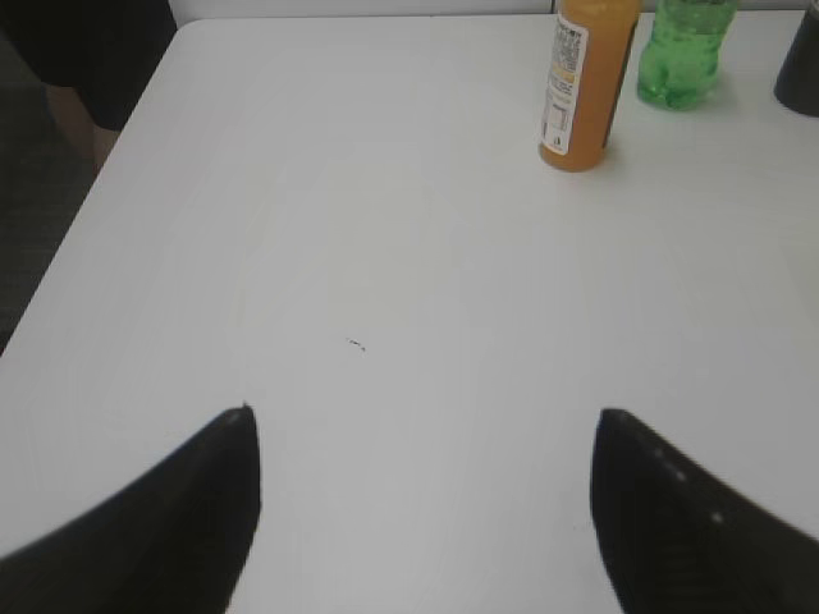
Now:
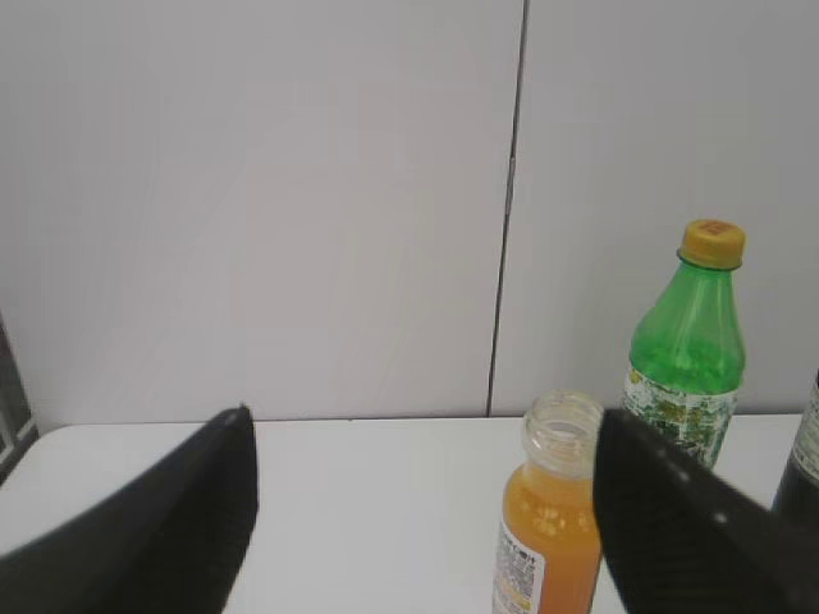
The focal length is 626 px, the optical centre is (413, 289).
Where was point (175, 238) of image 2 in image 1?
out of view
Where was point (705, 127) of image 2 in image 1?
out of view
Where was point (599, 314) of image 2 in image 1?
out of view
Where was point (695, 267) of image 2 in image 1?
out of view
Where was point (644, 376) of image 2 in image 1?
out of view
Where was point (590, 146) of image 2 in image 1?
out of view
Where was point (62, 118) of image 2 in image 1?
out of view
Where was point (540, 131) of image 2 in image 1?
out of view
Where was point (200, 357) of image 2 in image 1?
out of view
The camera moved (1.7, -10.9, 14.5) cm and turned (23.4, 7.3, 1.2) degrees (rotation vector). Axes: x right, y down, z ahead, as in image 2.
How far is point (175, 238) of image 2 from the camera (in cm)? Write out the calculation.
In image 1: out of view, so can't triangulate
Depth: about 50.7 cm
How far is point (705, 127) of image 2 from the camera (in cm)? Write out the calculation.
In image 1: out of view, so can't triangulate
Depth: about 48.8 cm
